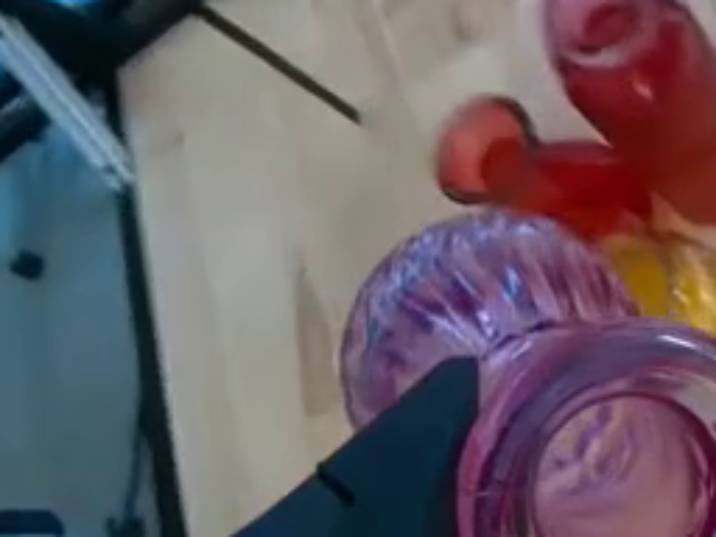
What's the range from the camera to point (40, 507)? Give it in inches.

77.4 in

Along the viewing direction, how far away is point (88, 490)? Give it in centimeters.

189.0 cm

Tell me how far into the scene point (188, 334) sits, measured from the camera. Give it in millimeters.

625 mm

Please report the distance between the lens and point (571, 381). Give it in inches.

3.3 in

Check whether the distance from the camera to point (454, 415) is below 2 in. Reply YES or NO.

NO

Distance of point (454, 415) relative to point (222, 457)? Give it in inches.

20.0 in

